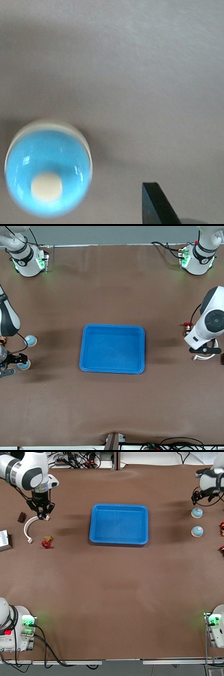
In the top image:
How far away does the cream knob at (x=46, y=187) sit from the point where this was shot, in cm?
Roughly 18.8cm.
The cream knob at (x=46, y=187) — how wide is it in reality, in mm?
18mm wide.
